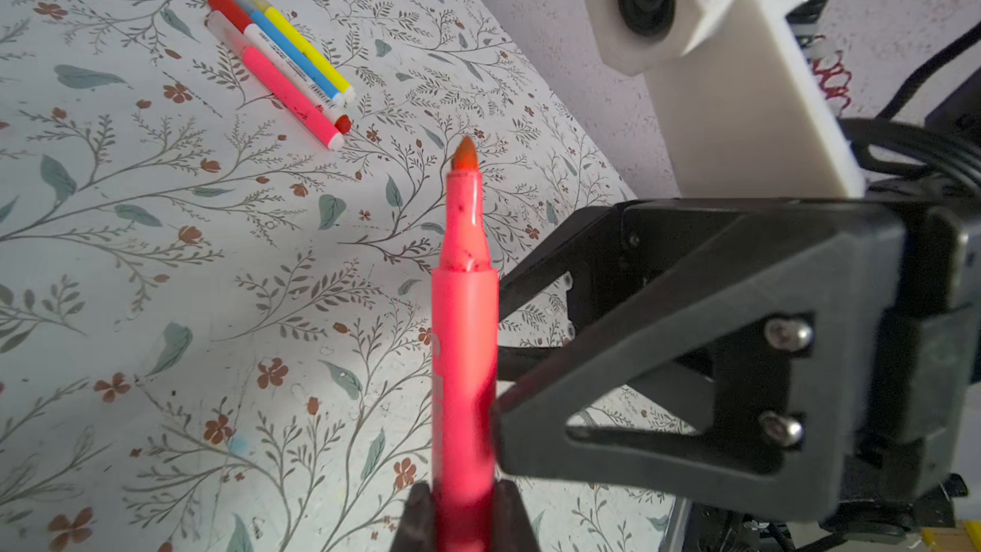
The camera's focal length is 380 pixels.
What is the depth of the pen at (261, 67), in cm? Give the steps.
Real span ≈ 14.0 cm
Edge pixels: (210, 15), (339, 146)
Apparent span = √((339 − 210)² + (146 − 15)²) = 184 px
Distance = focal length × real span / apparent span = 380 × 14.0 / 184 = 28.9 cm
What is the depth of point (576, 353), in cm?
8.1
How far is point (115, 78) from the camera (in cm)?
24.9
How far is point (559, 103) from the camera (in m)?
0.580
